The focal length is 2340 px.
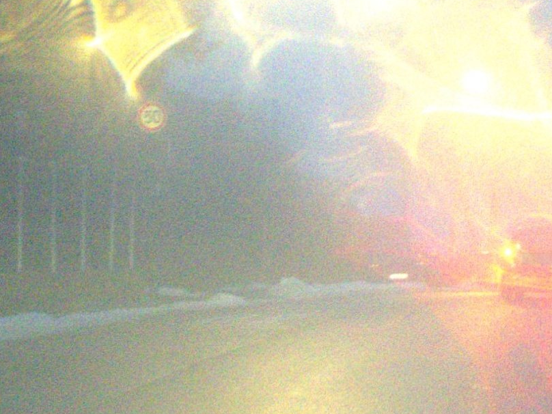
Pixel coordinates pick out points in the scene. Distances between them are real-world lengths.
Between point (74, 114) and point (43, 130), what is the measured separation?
1.53 m

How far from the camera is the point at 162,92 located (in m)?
44.9

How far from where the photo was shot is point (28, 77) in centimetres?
4326

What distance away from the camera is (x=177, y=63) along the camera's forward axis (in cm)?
4494

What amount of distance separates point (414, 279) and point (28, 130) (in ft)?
89.5

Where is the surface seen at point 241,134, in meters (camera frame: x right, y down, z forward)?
(-0.67, -1.38, 44.96)

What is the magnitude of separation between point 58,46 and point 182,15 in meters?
3.45

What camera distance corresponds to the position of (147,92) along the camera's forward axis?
45143 mm

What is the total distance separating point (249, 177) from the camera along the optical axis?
65.5m

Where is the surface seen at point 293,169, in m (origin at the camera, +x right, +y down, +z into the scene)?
(0.48, -1.01, 64.74)

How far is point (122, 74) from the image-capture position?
45.6 meters

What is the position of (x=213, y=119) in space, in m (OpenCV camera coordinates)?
(-1.20, -1.67, 44.88)

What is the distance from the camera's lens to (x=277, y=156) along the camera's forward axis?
64896mm

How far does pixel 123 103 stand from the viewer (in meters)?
45.5

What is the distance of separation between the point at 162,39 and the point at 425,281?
25332mm

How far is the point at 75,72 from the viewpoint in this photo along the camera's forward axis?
42.5 meters

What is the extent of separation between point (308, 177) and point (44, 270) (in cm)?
2788

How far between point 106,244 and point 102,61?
3.43 meters
